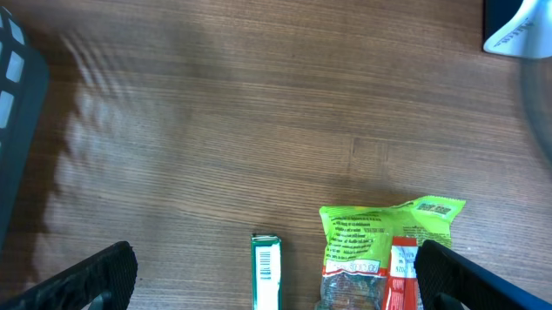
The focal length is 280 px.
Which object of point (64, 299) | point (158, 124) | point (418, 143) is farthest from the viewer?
point (418, 143)

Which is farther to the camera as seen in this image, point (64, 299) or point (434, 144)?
point (434, 144)

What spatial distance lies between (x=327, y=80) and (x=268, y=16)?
9.2 cm

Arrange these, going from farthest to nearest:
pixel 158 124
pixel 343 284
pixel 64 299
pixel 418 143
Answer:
pixel 418 143 > pixel 158 124 > pixel 343 284 > pixel 64 299

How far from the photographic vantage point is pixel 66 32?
0.274 metres

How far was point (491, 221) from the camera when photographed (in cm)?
28.9

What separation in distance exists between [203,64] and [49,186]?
18.0 centimetres

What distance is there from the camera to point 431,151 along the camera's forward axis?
293mm

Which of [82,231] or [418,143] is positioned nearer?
[82,231]

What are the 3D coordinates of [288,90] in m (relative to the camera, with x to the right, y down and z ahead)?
(0.013, -0.065, 0.287)

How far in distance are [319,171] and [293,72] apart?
0.343 feet

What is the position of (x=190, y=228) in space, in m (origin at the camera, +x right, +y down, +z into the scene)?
(-0.079, 0.068, 0.261)

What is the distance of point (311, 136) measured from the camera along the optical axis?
28.3 cm

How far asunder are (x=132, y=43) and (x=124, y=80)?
0.039 meters

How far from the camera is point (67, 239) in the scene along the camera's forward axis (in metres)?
0.249

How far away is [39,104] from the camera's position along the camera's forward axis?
25.7 centimetres

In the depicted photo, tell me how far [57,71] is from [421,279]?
333 mm

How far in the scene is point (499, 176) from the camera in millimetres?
297

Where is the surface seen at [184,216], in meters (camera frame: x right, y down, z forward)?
(-0.085, 0.057, 0.261)

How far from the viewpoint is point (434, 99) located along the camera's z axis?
0.301 meters

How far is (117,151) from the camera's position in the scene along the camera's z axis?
263mm

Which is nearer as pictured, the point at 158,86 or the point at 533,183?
the point at 158,86

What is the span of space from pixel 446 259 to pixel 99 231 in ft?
0.896
